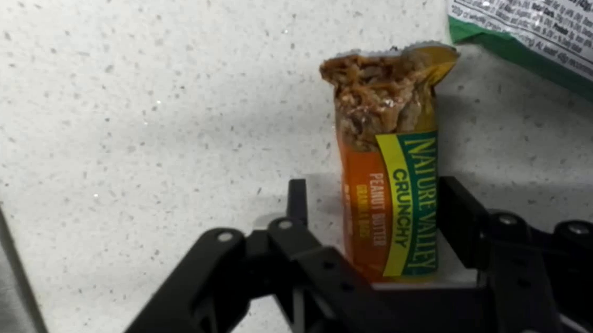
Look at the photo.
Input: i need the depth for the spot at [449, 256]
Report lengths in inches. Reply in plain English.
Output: The distance between the lens and the spot at [449, 256] is 7.6 inches.
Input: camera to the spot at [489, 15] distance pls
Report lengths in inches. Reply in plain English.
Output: The spot at [489, 15] has a depth from the camera of 5.5 inches.
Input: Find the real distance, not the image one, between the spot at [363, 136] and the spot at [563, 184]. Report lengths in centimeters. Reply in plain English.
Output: The spot at [363, 136] and the spot at [563, 184] sit about 10.3 centimeters from each other.
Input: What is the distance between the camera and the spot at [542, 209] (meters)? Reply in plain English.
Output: Relative to the camera, the spot at [542, 209] sits at a depth of 0.182 meters.
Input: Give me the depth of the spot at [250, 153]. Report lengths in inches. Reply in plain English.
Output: In camera coordinates, the spot at [250, 153] has a depth of 7.1 inches.
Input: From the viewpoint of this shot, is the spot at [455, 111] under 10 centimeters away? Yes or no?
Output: no
